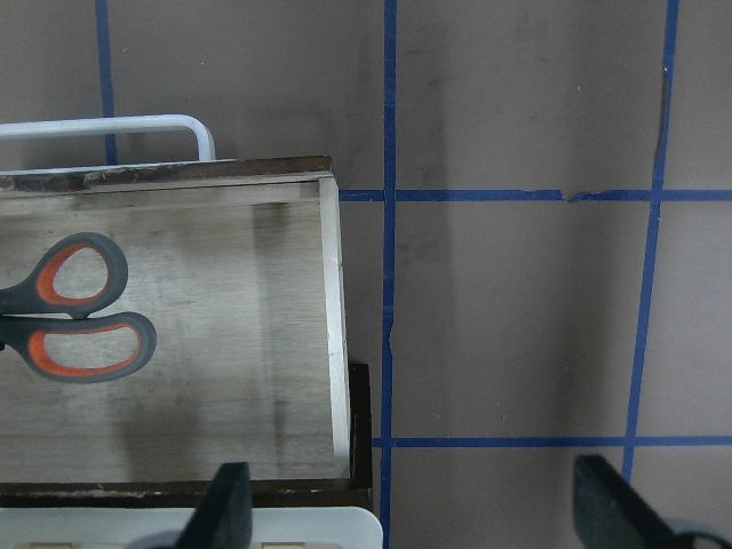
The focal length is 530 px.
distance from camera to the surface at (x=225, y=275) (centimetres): 36.9
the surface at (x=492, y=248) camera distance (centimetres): 48.3
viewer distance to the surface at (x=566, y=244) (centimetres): 48.2
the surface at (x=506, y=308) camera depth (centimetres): 49.3
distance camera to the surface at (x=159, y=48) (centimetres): 44.9
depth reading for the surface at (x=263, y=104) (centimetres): 45.8
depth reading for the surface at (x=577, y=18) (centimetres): 44.7
